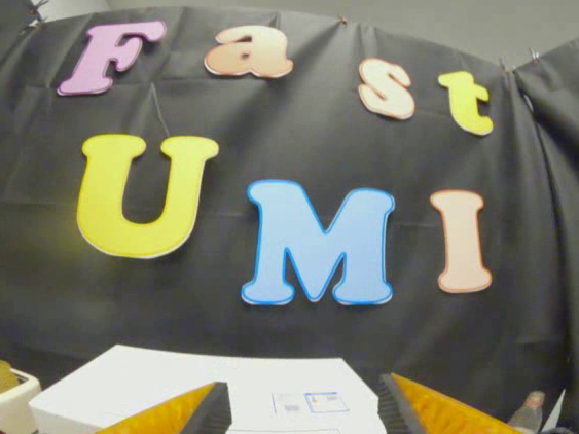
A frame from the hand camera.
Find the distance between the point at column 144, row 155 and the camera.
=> 28.4 inches
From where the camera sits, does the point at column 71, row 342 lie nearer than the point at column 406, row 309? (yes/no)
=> Yes
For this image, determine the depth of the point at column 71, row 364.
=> 21.2 inches
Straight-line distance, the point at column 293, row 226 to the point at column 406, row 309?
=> 13.9 inches
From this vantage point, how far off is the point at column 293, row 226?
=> 28.8 inches
